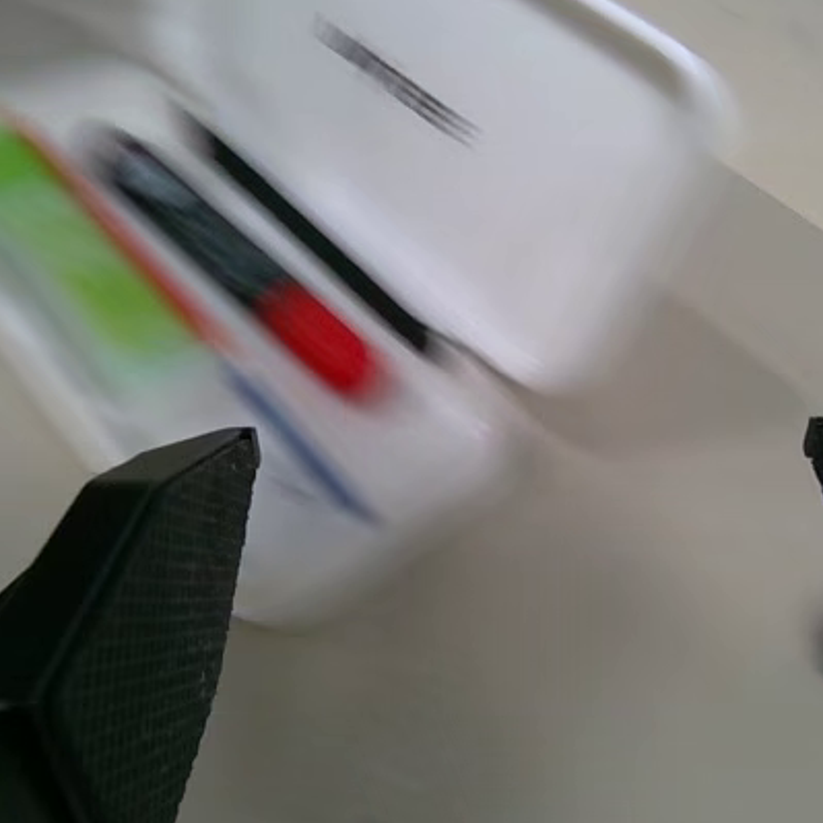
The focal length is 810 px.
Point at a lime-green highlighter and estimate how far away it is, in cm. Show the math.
Location: (31, 229)
Opposite edges: (20, 287), (96, 221)
Apparent size = sqrt((96 - 20)**2 + (287 - 221)**2) = 101 px
Physical size ~ 2.7 cm
Distance = focal length * physical size / apparent size = 810 * 2.7 / 101 = 21.7 cm
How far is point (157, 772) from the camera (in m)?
0.069
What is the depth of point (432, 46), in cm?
20.9
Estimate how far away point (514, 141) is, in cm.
19.9
